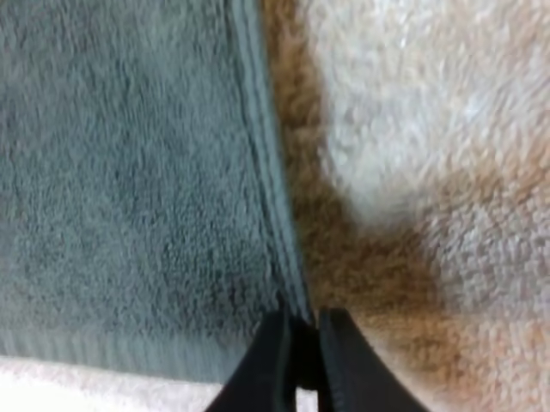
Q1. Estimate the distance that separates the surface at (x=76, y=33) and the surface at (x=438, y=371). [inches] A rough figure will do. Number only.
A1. 5

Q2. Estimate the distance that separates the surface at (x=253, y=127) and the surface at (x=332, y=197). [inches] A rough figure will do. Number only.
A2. 1

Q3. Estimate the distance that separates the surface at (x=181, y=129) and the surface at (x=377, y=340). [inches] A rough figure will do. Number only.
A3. 3

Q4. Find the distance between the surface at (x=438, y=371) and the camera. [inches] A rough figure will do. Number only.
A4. 5

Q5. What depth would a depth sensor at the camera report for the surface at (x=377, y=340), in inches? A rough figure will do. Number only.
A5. 5

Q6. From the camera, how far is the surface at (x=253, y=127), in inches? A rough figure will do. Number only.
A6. 5

